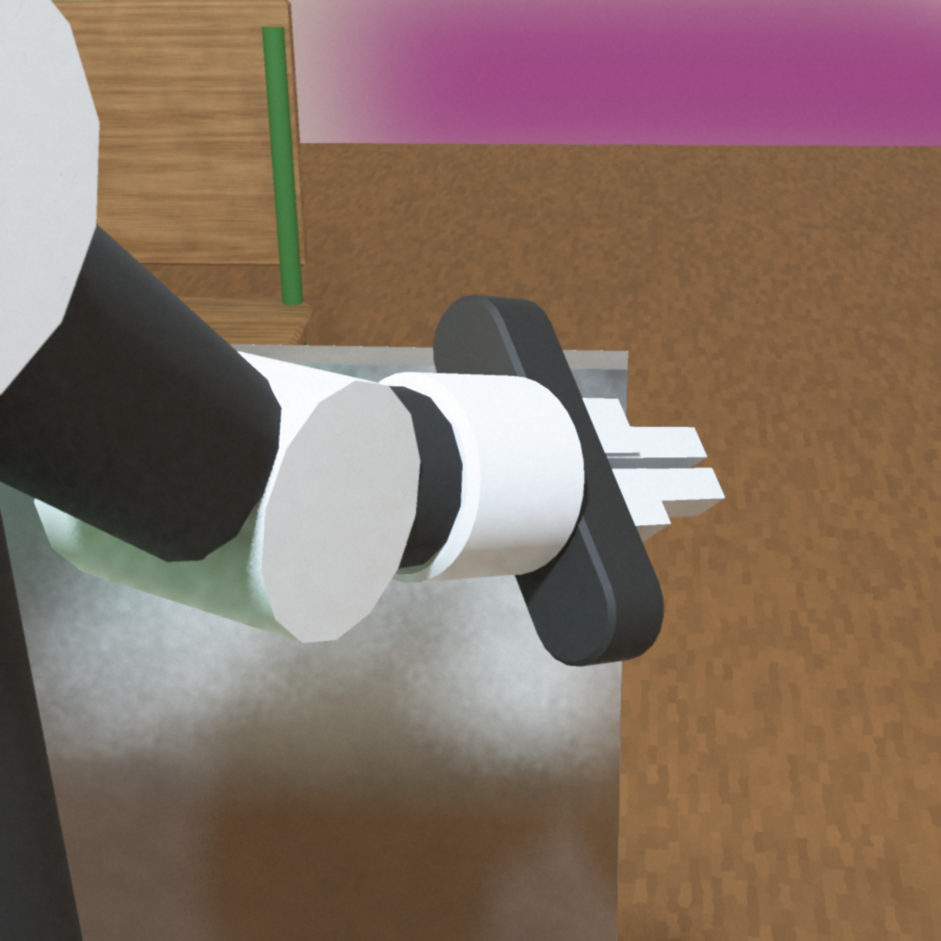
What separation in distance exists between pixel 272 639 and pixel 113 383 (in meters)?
0.400

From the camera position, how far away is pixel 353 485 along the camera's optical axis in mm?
502

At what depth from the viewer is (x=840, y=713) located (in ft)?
7.086

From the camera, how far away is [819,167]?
4.433m

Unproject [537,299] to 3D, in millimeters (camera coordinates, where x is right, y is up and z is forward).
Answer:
(142, 360, 3571)

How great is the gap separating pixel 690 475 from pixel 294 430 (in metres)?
0.236

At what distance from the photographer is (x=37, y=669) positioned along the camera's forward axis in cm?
77.6

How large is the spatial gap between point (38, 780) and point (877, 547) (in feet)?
7.630

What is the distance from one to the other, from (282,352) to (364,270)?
3089 mm

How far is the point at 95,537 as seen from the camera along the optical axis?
50.7 cm

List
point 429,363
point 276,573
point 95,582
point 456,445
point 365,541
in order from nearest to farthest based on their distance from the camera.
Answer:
1. point 276,573
2. point 365,541
3. point 456,445
4. point 429,363
5. point 95,582

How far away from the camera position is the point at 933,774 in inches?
80.26

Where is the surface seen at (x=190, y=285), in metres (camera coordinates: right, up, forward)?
(-0.612, 0.404, 3.702)

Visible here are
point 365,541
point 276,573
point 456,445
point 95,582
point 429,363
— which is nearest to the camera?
point 276,573

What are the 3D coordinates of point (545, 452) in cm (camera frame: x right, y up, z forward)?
(2.5, 0.6, 57.1)

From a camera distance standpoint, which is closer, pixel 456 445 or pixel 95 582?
pixel 456 445

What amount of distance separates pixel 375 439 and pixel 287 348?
8.39 inches

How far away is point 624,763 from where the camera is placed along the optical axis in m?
2.073

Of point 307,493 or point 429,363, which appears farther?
point 429,363

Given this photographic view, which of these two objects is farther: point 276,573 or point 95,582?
point 95,582

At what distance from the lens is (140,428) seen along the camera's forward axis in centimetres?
38.8

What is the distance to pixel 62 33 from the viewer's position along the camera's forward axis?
11.05 inches

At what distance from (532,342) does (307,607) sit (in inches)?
6.64
